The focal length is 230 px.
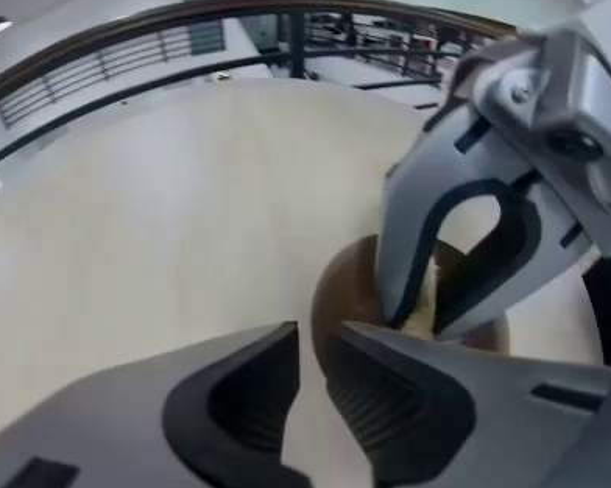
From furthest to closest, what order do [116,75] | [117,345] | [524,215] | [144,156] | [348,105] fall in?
[116,75], [348,105], [144,156], [117,345], [524,215]

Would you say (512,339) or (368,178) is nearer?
(512,339)

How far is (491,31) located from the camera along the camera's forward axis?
943 mm

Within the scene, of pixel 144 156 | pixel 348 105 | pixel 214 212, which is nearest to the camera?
pixel 214 212

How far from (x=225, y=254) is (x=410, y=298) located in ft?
0.506

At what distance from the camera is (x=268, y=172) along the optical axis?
26.9cm

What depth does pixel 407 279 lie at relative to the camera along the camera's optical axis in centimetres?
11.1

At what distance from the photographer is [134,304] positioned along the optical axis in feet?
0.573

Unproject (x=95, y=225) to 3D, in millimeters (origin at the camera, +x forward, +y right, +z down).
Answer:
(224, -246, -14)

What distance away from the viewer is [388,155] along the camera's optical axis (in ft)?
0.949

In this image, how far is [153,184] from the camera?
0.261 metres

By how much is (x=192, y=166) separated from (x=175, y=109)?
9.35 inches

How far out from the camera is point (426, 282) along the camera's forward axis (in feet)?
0.408

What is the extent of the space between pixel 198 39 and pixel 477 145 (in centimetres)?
595.0

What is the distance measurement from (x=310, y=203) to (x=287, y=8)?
0.804 m

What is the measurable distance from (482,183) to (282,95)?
1.511 feet

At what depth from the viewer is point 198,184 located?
25.9 centimetres

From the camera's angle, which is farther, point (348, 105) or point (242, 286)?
point (348, 105)

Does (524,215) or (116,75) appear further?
(116,75)

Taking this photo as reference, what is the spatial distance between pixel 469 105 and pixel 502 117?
0.013 m

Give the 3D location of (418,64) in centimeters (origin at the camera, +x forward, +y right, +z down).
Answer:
(254.5, 162.9, -251.9)

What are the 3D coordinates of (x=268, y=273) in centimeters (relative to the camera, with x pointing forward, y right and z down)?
(19.4, -3.0, 2.5)

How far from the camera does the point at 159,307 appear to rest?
0.175 meters
